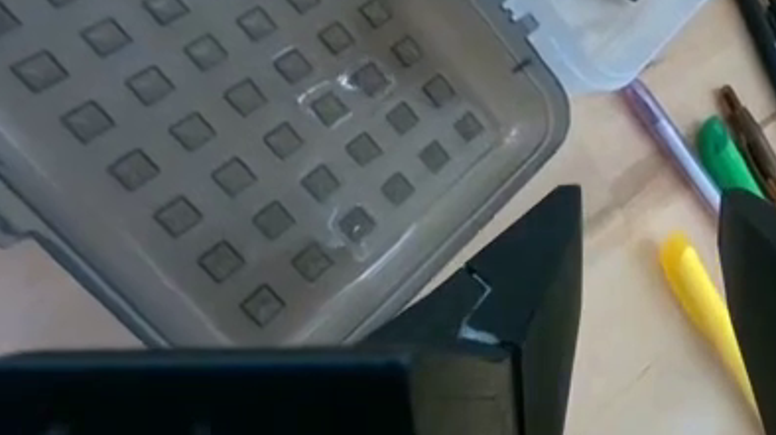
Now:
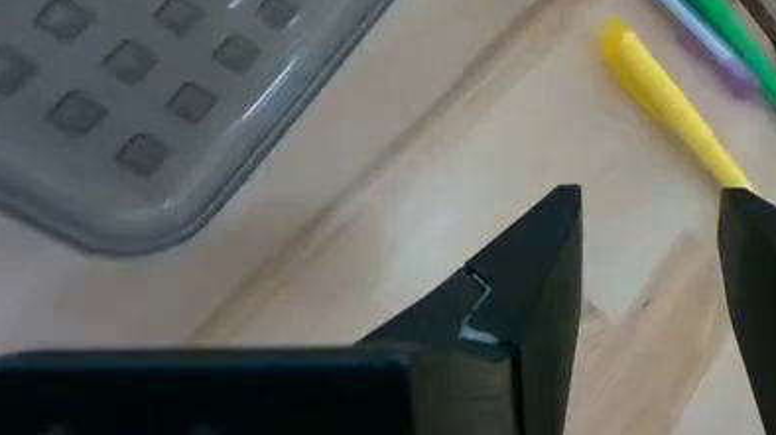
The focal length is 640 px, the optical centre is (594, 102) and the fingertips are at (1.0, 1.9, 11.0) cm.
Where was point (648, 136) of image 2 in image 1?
[687, 344]
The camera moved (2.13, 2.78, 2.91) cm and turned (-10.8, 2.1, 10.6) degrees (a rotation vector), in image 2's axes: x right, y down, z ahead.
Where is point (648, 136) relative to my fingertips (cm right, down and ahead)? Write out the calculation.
Same point in image 1: (687, 344)
Lens distortion: small
Corrected for the turn = (687, 344) rotated by (10.8, -2.1, -10.6) degrees = (689, 196)
Disparity in y = 196 - 136 = 60 px
Pixels from centre = 196 - 102 = 94 px
Depth = (focal length × move down - pixels from centre × move ahead) / disparity = (640 × 2.78 - 94 × 2.91) / 60 = (1779.2 - 273.54) / 60 = 1505.66 / 60 = 25.1 cm
Right of the camera = (x - centre x) × depth / focal length = (648 - 594) × 25.1 / 640 = 2.1 cm
Down from the camera = (y - centre y) × depth / focal length = (136 - 102) × 25.1 / 640 = 1.3 cm
Offset = (right, down, depth) - fingertips = (2.1, 1.3, 25.1) - (1.0, 1.9, 11.0) = (1.1, -0.6, 14.1) cm
Between the fingers? no
